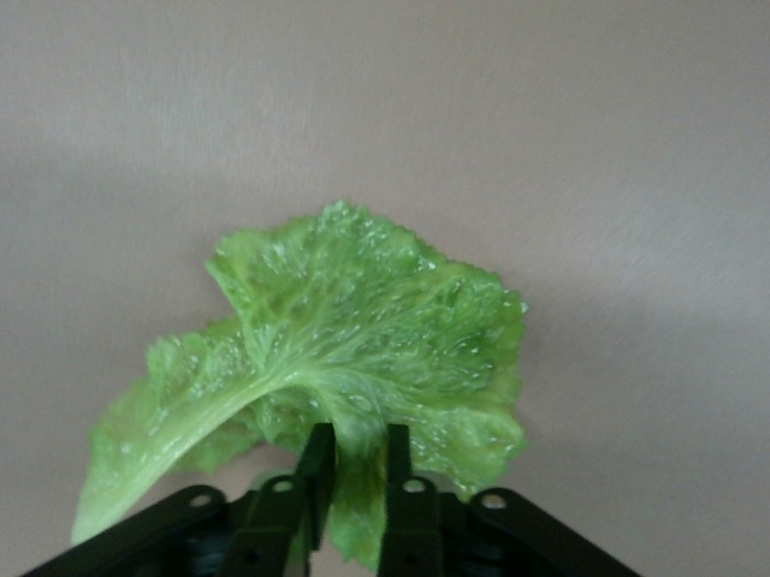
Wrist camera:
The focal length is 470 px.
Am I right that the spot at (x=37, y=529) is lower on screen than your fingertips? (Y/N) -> Y
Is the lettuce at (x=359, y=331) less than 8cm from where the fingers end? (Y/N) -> Y
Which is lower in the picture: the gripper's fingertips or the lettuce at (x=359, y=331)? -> the gripper's fingertips
